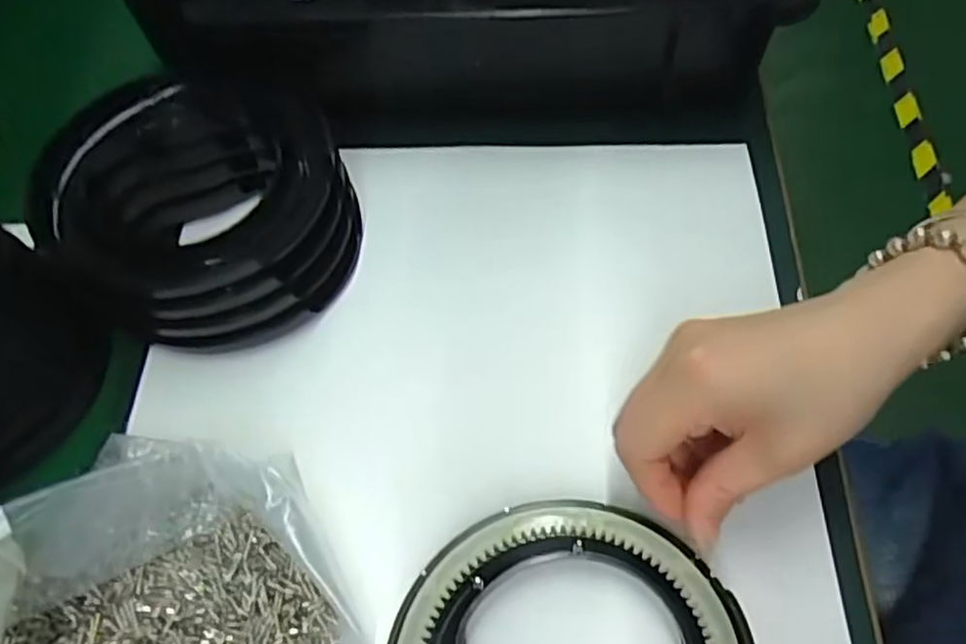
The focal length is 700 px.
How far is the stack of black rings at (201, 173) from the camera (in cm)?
32.9
